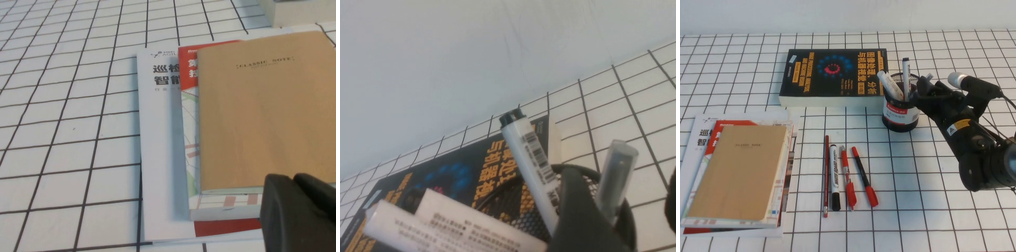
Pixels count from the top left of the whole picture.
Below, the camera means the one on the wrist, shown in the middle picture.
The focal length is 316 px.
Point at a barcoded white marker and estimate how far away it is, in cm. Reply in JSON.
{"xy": [531, 168], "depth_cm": 15.9}
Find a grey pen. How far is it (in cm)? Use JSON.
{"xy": [615, 168], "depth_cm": 11.8}
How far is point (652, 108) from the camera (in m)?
0.33
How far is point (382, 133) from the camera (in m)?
0.58
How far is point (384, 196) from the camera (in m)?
0.41
